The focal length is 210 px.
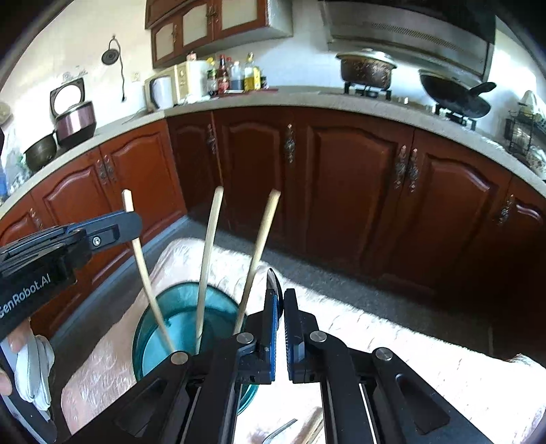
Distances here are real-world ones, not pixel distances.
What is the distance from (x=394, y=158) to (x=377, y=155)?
0.056 metres

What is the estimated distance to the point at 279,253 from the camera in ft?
3.752

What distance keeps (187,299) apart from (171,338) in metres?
0.049

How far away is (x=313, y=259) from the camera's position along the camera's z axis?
101.4cm

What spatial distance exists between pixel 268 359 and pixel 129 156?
1.163 metres

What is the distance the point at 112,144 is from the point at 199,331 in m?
1.051

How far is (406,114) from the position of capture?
432mm

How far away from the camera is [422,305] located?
804 millimetres

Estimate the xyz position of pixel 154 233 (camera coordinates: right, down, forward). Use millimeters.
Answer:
(-744, -59, 1153)

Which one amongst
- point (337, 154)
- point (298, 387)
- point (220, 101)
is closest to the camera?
point (298, 387)

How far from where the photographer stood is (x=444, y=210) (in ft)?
1.747

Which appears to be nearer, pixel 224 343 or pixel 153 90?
pixel 224 343

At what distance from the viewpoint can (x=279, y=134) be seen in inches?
27.71

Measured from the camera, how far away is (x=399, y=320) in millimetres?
783

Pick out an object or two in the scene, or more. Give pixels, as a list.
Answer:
- metal spoon (275, 287)
- teal glass cup (151, 348)
- pale cloth-covered table (392, 345)
- fork (283, 428)

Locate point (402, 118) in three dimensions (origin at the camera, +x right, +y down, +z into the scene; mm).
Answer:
(367, -356, 445)

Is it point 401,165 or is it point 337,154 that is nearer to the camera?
point 401,165

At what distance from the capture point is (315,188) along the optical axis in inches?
30.44
